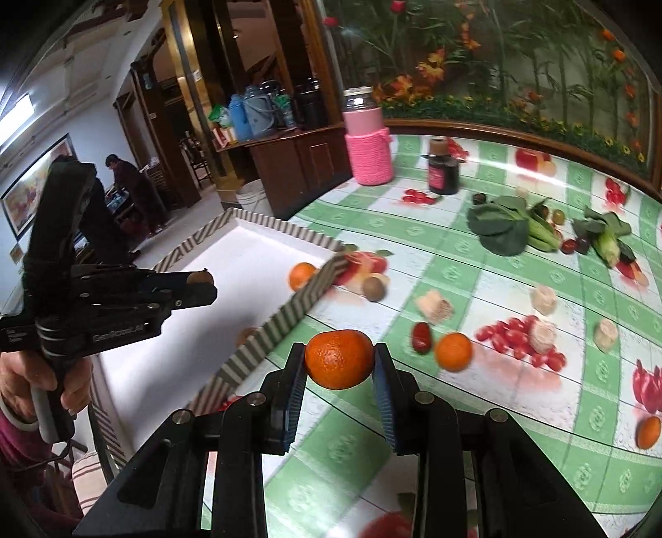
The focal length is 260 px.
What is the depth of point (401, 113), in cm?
102.3
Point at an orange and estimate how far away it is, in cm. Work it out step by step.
Position in the image: (339, 357)
Edge pixels: (336, 330), (341, 389)
Size in the image = sqrt((341 - 336)^2 + (389 - 330)^2) = 59 px
Physical size ≈ 2.6 cm
Depth = focal length * physical size / size in the image = 260 * 2.6 / 59 = 11.5 cm
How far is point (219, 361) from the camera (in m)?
0.221
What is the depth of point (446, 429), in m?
0.061
